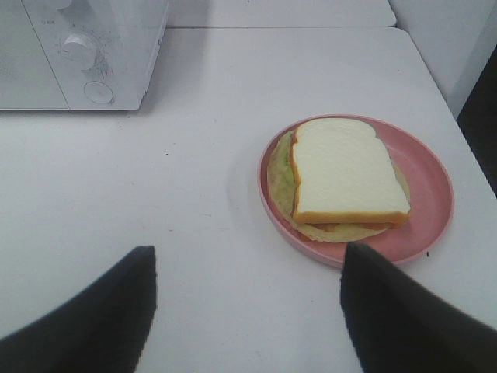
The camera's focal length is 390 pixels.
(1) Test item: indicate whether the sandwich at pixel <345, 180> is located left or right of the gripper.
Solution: right
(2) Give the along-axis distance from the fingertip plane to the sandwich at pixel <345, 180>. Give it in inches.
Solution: 10.3 in
